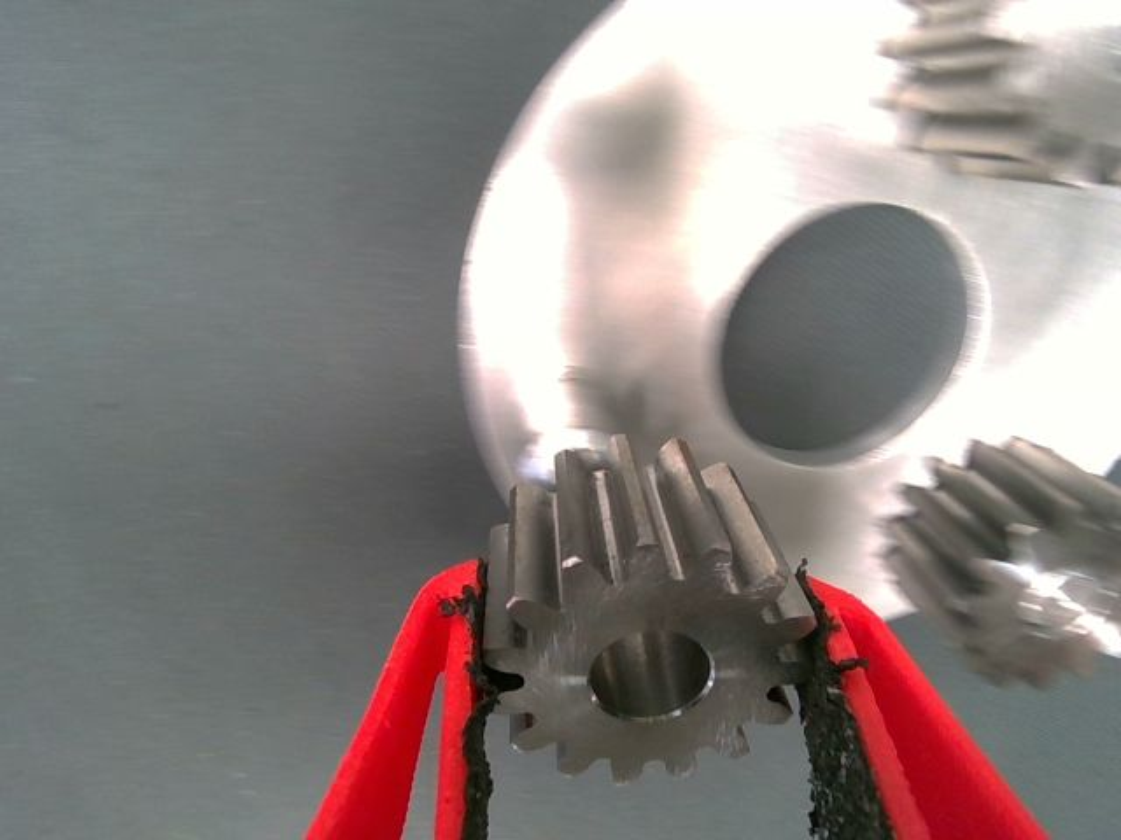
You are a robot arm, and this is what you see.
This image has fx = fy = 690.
(1) Would a person carrying the smaller gear at pixel (1006, 550) over to the small gear at pixel (648, 611) have to move it toward the right or the left side of the photo?
Solution: left
(2) is a 0.05 m opening between the fingers too small for the small gear at pixel (648, 611)? Yes or no?
Solution: no
(3) Relative to where the small gear at pixel (648, 611) is, is the smaller gear at pixel (1006, 550) farther from the lens or closer to it?
Solution: farther
